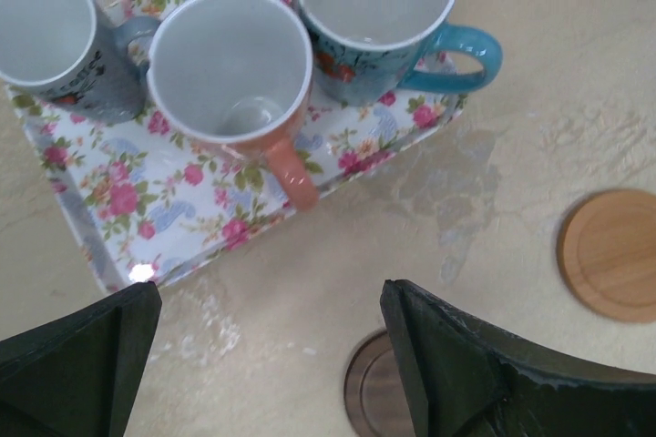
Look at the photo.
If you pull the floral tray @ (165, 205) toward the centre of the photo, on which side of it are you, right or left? right
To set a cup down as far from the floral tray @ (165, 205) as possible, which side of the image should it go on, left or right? right
